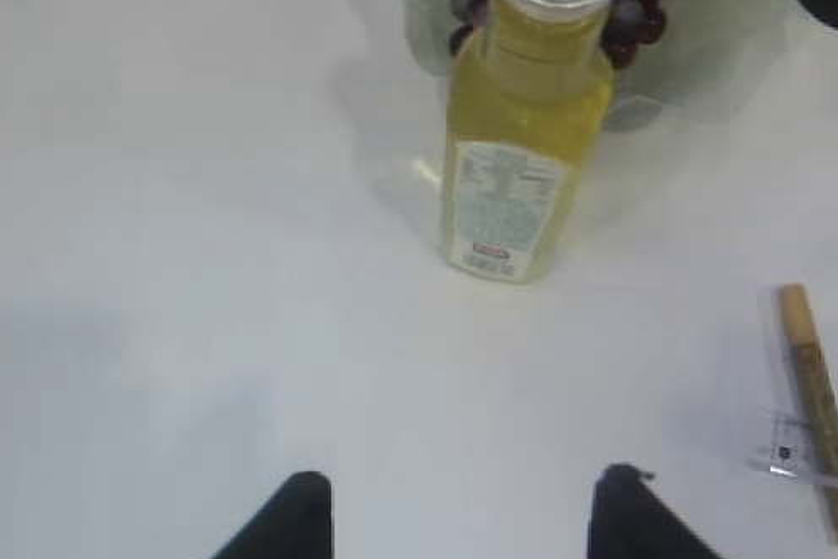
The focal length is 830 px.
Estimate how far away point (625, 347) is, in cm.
41.7
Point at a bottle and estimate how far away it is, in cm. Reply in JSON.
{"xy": [531, 92], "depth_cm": 29.4}
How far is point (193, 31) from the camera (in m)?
0.482
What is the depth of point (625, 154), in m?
0.460
